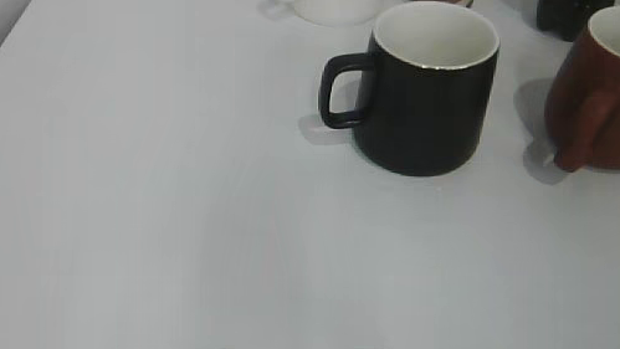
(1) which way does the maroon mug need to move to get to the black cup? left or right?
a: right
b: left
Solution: b
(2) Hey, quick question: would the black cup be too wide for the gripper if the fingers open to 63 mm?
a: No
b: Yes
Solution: b
